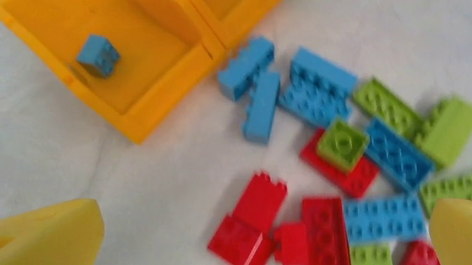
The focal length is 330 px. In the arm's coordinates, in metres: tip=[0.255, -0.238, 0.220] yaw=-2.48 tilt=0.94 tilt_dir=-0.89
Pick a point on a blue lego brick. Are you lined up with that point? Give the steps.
Blue lego brick: pixel (379, 220)
Spot straight below the gripper: (270, 246)
Gap right in the picture ~ 0.088 m
Gap up in the picture ~ 0.018 m
Picture right, in the arm's axes = (cos(yaw), sin(yaw)) = (cos(-2.48), sin(-2.48)) = (-0.789, -0.614)
Picture up, in the arm's axes = (-sin(yaw), cos(yaw)) = (0.614, -0.789)
Move = gap right * picture right + gap up * picture up = 0.088 * (-0.789, -0.614) + 0.018 * (0.614, -0.789) = (-0.058, -0.068) m
New position = tip + move = (0.255, -0.238) + (-0.058, -0.068) = (0.197, -0.306) m
Distance to move = sqrt((-0.058)**2 + (-0.068)**2) = 0.089 m
Lined up (within 0.02 m)? 0.089 >= 0.02, so no
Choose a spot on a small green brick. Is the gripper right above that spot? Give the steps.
Small green brick: pixel (341, 145)
Spot straight below the gripper: (270, 246)
Gap right in the picture ~ 0.060 m
Gap up in the picture ~ 0.075 m
Picture right, in the arm's axes = (cos(yaw), sin(yaw)) = (cos(-2.48), sin(-2.48)) = (-0.789, -0.614)
Picture up, in the arm's axes = (-sin(yaw), cos(yaw)) = (0.614, -0.789)
Move = gap right * picture right + gap up * picture up = 0.060 * (-0.789, -0.614) + 0.075 * (0.614, -0.789) = (-0.001, -0.096) m
New position = tip + move = (0.255, -0.238) + (-0.001, -0.096) = (0.254, -0.334) m
Distance to move = sqrt((-0.001)**2 + (-0.096)**2) = 0.096 m
Lined up (within 0.02 m)? 0.096 >= 0.02, so no
